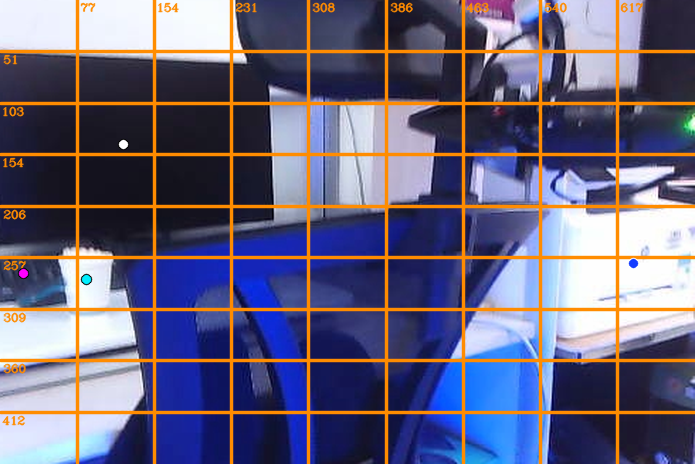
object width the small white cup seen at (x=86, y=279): 2.7 inches
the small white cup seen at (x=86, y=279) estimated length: 3.8 inches
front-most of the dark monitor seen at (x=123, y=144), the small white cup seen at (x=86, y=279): The small white cup
